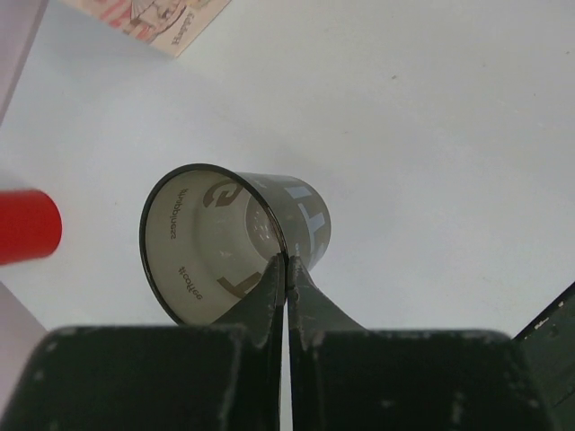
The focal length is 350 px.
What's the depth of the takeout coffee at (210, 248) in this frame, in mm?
~216mm
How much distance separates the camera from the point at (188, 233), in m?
~0.204m
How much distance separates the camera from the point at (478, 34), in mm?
~318mm
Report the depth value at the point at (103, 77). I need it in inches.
~18.0in
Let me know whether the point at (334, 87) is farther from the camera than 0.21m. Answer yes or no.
yes
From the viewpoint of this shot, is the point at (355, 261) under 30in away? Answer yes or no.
yes
